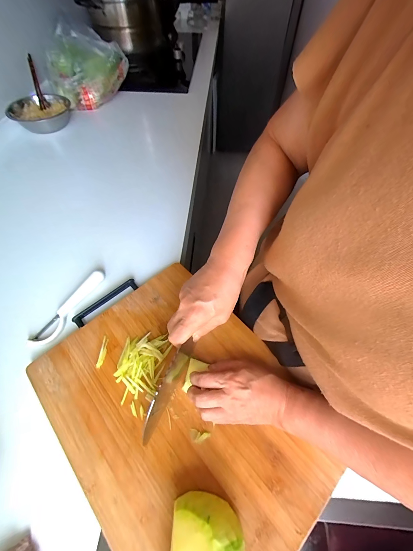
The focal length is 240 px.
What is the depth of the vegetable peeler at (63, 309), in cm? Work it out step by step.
Edges: (104, 272), (32, 346)
Actual size ≈ 18.2 cm
Size in the image = √((104 - 32)² + (346 - 272)²) = 103 px
Depth = focal length × actual size / size in the image = 240 × 18.2 / 103 = 42.4 cm
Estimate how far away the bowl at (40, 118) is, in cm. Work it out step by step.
Edges: (5, 115), (71, 111)
Actual size ≈ 21.3 cm
Size in the image = √((71 - 5)² + (115 - 111)²) = 66 px
Depth = focal length × actual size / size in the image = 240 × 21.3 / 66 = 77.5 cm
